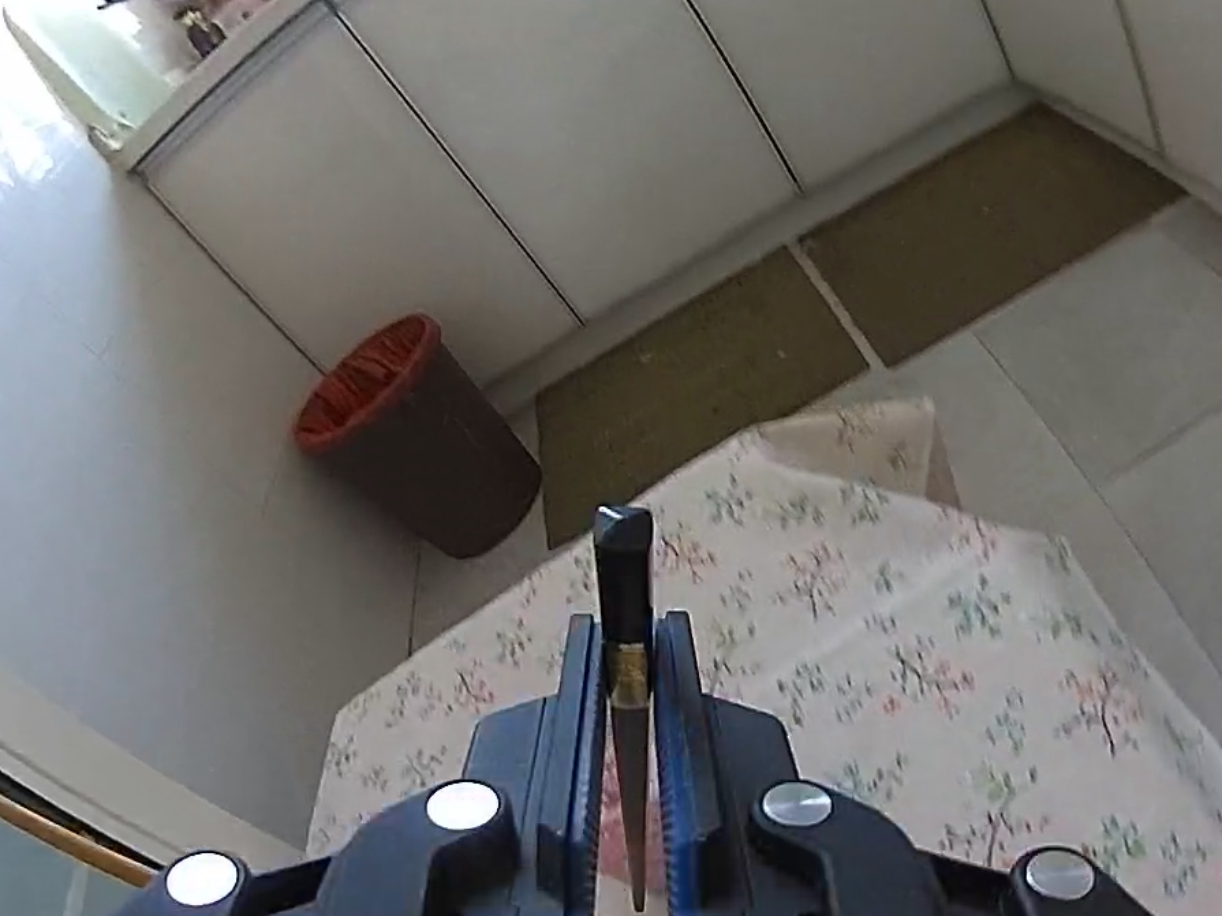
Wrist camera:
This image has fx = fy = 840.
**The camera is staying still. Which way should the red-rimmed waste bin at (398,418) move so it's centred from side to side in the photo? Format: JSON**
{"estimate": "right"}

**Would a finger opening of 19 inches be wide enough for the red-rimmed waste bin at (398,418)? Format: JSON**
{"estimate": true}

